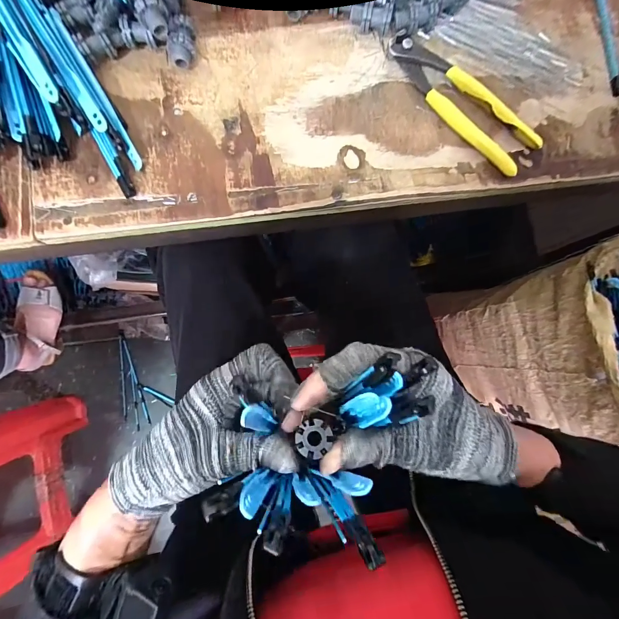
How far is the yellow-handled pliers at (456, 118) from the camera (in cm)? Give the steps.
Edges: (388, 49), (516, 164)
Real size parallel to the image plane ≈ 15.9 cm
Size in pixels = √((516 - 388)² + (164 - 49)²) = 172 px
Focal length ≈ 340 px
Depth = focal length × real size / size in pixels = 340 × 15.9 / 172 = 31.4 cm
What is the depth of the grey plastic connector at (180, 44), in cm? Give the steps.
Edges: (179, 13), (182, 68)
Real size parallel to the image plane ≈ 4.8 cm
Size in pixels = √((182 - 179)² + (68 - 13)²) = 55 px
Depth = focal length × real size / size in pixels = 340 × 4.8 / 55 = 29.7 cm
